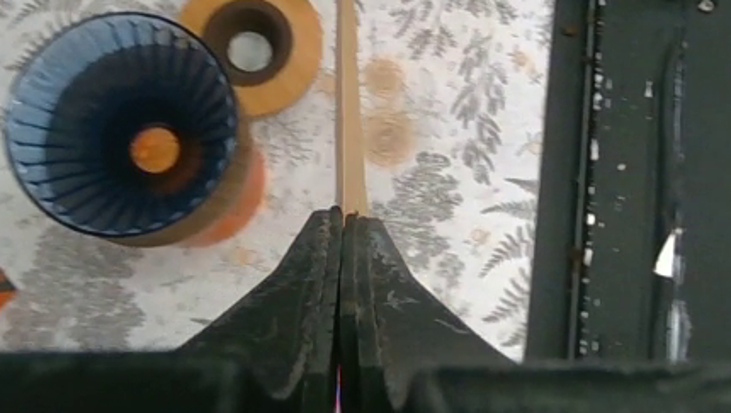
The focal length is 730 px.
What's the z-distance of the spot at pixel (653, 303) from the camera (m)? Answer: 0.501 m
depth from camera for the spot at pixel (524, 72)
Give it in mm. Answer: 512 mm
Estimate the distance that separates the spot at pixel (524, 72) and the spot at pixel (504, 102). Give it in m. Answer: 0.027 m
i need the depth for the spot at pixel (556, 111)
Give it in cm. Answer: 51.6 cm
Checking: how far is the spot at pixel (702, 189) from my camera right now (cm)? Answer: 50.8 cm
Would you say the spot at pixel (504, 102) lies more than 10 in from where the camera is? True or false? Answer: true
